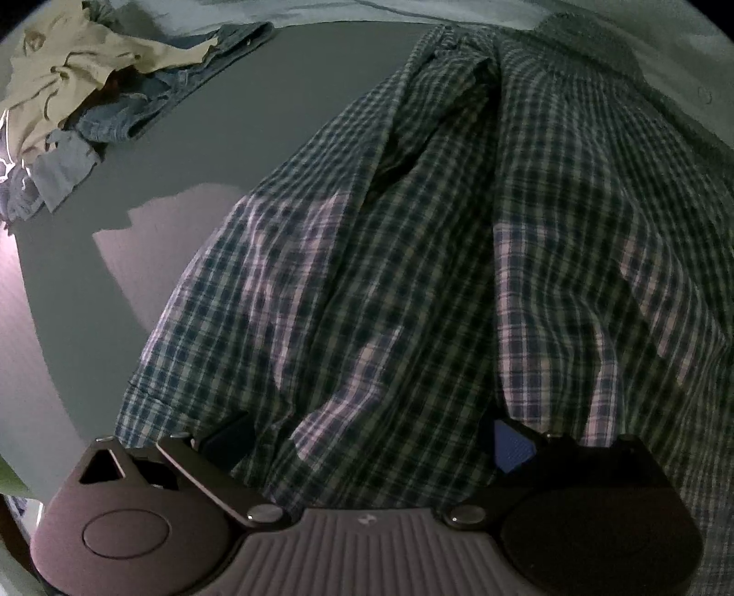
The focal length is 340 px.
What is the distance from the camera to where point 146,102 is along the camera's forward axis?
0.32 m

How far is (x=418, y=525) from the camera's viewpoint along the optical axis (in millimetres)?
56

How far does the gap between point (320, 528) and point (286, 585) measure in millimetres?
14

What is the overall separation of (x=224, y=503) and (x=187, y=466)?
0.068ft

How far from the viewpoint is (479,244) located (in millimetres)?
187

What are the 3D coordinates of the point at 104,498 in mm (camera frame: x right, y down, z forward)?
(-56, 36, 51)

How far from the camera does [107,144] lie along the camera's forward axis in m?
0.31

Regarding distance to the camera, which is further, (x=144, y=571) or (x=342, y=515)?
(x=342, y=515)

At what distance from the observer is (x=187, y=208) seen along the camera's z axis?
24.0 cm

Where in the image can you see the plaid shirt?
[413,275]

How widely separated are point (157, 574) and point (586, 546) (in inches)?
2.94

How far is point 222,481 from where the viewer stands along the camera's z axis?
0.07 metres

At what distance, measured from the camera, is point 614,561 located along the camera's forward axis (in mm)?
36

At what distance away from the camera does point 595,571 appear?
0.04m

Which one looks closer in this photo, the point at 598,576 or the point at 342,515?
the point at 598,576

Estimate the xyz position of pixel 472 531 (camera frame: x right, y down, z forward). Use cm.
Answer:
(2.0, 3.7, 5.3)

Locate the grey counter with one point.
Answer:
[229,137]

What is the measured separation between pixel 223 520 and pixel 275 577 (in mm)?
18
